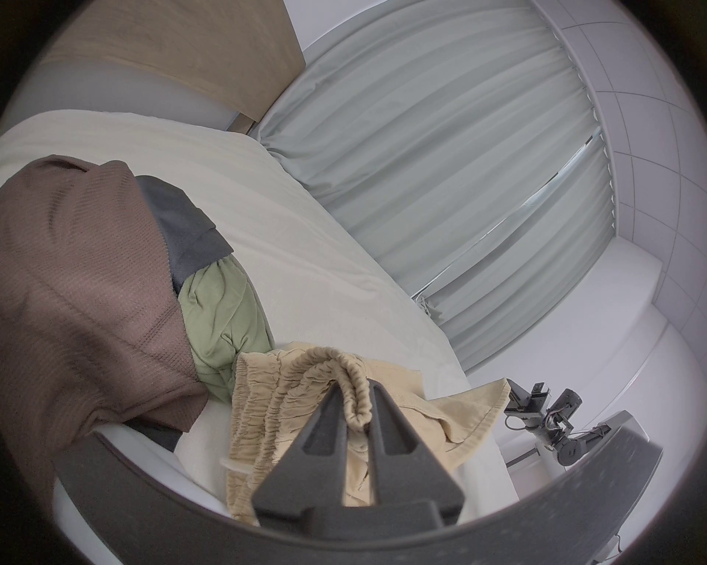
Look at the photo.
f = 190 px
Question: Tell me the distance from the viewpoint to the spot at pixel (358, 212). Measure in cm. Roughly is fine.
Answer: That's 105 centimetres.

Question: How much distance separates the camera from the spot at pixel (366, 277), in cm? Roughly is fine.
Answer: The spot at pixel (366, 277) sits about 73 centimetres away.

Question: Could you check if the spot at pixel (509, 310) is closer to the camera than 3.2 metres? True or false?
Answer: True

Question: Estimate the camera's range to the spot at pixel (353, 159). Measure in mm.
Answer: 883 millimetres from the camera.

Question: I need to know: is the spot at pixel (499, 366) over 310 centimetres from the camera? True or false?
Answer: False

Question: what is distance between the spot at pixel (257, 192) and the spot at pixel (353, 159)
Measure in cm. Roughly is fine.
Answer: Around 66 centimetres, point to point.

